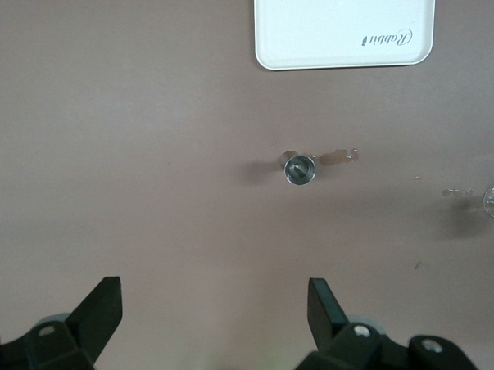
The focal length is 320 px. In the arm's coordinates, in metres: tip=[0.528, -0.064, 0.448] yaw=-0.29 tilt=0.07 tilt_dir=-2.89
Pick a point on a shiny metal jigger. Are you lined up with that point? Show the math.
Shiny metal jigger: pixel (298, 165)
Going straight down, the gripper lands at: (242, 180)
Error right in the image ≈ 0.092 m
Error up in the image ≈ 0.036 m
Image right, in the arm's axes = (cos(yaw), sin(yaw)) = (cos(-0.29), sin(-0.29)) = (0.958, -0.286)
Image up, in the arm's axes = (-sin(yaw), cos(yaw)) = (0.286, 0.958)
Move = error right × image right + error up × image up = 0.092 × (0.958, -0.286) + 0.036 × (0.286, 0.958) = (0.098, 0.008) m
Goal = tip + move = (0.528, -0.064) + (0.098, 0.008) = (0.626, -0.056) m
Length of the move = √(0.098² + 0.008²) = 0.098 m
Lined up (within 0.02 m)? 0.098 ≥ 0.02, so no
